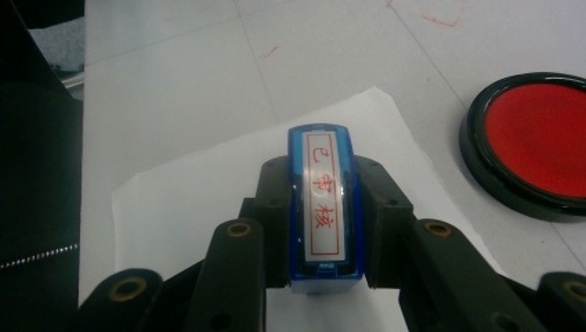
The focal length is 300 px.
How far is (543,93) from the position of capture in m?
0.14

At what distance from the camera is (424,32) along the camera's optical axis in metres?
0.18

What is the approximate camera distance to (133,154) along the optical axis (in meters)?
0.16

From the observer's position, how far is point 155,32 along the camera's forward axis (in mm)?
202

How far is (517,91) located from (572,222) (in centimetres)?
6.0

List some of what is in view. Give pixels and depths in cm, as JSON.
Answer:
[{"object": "blue stamp", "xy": [324, 208], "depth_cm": 8.5}]

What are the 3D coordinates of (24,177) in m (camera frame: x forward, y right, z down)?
(0.198, -0.178, 0.008)

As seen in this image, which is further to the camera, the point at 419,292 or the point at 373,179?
the point at 373,179

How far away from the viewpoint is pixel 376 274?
78mm

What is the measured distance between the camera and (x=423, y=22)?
0.587ft

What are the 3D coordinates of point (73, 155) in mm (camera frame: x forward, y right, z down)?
(204, -150, -7)

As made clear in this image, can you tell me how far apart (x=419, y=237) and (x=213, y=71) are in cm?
15.5

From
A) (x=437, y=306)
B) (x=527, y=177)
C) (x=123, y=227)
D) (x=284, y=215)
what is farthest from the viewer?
(x=123, y=227)

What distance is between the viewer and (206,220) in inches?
5.45

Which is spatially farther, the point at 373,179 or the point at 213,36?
the point at 213,36

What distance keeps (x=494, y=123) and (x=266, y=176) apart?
0.350 ft

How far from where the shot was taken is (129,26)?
207mm

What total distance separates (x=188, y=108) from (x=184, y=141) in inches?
0.87
